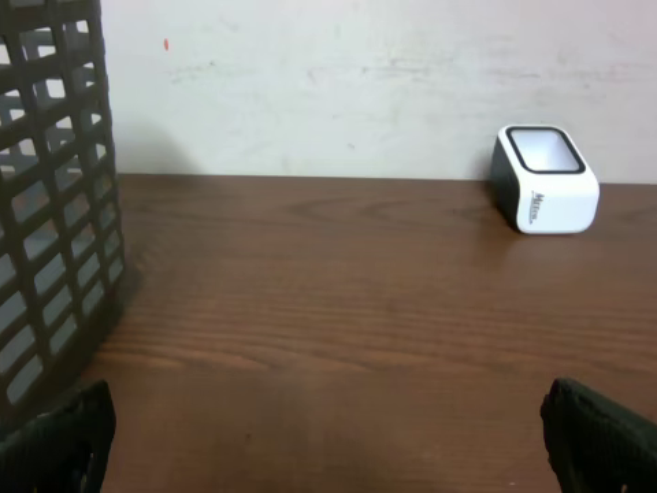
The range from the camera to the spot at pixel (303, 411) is 11.2 inches.
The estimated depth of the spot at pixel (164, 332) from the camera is 13.4 inches.
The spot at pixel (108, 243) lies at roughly 12.2 inches from the camera.
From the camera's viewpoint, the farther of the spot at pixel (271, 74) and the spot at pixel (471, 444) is the spot at pixel (271, 74).
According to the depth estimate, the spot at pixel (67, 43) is 9.2 inches from the camera.
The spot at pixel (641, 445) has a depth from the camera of 2.6 inches.
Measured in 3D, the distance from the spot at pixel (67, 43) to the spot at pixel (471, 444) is 12.7 inches.
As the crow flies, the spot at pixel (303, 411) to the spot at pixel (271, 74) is 16.0 inches.
